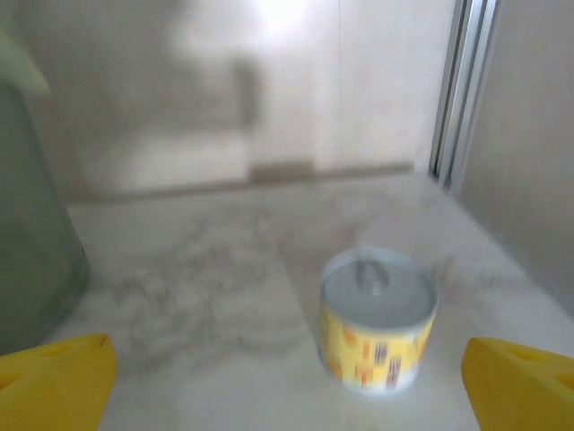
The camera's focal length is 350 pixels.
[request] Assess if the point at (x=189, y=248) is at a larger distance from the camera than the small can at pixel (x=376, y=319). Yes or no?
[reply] yes
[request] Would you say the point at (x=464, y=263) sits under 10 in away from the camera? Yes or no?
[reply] no
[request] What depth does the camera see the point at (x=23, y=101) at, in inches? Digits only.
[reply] 10.4
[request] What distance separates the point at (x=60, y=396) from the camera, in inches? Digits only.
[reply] 2.9
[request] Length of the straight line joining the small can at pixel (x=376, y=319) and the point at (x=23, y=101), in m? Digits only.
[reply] 0.297
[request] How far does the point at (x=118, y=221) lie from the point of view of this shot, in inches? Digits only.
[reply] 17.1
